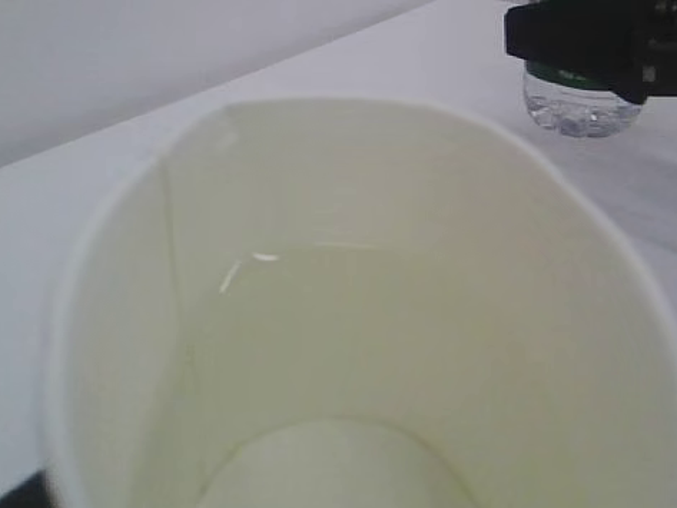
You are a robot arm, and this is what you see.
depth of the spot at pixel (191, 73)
approx. 482 mm
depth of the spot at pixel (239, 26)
approx. 494 mm
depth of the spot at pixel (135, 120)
approx. 444 mm
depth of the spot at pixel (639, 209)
approx. 337 mm
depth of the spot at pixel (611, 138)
approx. 400 mm
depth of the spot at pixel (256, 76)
approx. 495 mm
